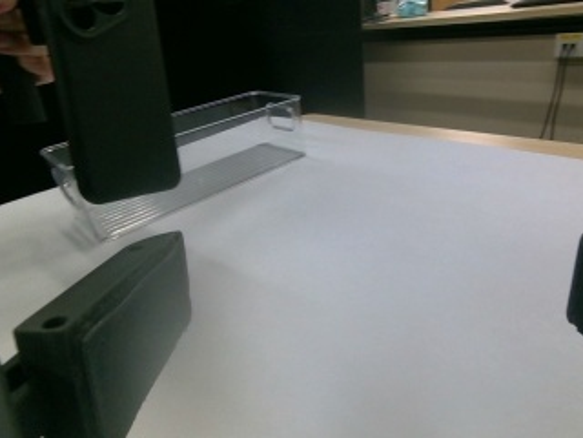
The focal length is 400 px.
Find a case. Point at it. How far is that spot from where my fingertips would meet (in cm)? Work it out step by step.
Where the fingertips would meet: pixel (373, 241), depth ≈ 11.2 cm
Case: pixel (110, 90), depth ≈ 24.5 cm
Ahead = object depth - fingertip depth = 24.5 - 11.2 = 13.3 cm
Right of the fingertips ≈ -15.3 cm
Down from the fingertips ≈ -8.6 cm
Distance = √(ahead² + right² + down²) = √(13.3² + (-15.3)² + (-8.6)²) = 22.0 cm
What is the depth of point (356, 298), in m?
0.25
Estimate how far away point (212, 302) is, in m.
0.26
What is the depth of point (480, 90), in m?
1.52
